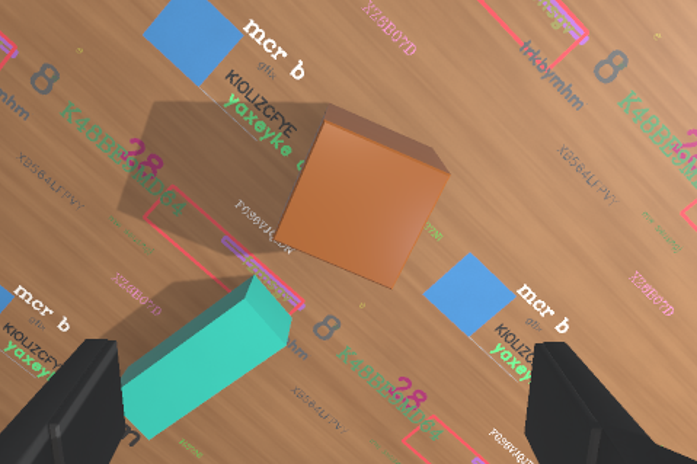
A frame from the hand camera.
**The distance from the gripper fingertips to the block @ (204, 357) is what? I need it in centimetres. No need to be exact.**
15 cm

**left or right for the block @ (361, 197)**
right

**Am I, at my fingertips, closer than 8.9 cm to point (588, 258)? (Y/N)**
N

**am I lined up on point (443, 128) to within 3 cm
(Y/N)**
N

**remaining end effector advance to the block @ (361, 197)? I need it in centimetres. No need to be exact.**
9 cm

